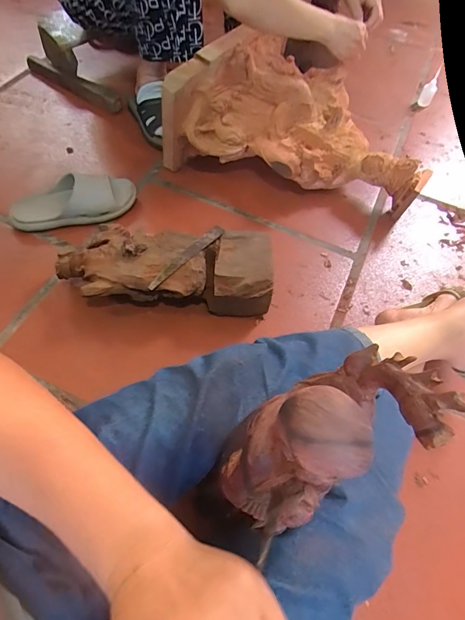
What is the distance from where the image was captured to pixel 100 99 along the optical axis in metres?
0.985

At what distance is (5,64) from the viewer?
1067 mm

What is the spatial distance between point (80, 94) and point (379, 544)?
3.782 ft

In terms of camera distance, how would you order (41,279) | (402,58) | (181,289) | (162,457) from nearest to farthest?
(162,457) < (181,289) < (41,279) < (402,58)

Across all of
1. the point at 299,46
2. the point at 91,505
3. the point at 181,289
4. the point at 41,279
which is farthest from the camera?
the point at 299,46

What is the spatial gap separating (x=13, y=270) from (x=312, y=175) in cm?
62.9

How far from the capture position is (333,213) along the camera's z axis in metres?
0.858

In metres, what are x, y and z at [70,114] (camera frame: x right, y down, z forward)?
(-0.410, -0.494, 0.953)

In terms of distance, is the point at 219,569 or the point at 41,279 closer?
the point at 219,569

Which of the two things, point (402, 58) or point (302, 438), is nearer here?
point (302, 438)

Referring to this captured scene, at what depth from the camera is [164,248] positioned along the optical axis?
2.161ft

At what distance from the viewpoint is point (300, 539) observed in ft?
1.127

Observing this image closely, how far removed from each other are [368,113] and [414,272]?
506mm

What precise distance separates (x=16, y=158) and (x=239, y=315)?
0.662 meters

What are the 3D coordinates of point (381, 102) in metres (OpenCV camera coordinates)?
(0.417, -0.578, 1.055)

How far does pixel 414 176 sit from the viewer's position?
0.777 m

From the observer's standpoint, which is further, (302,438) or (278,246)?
(278,246)

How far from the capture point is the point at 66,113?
959mm

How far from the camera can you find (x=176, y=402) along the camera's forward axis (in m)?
0.387

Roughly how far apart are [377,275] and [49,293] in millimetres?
645

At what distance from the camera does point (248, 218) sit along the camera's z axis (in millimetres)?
828

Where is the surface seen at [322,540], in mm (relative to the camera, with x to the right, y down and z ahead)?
(81, 208, 340)

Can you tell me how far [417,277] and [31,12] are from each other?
131.6 centimetres
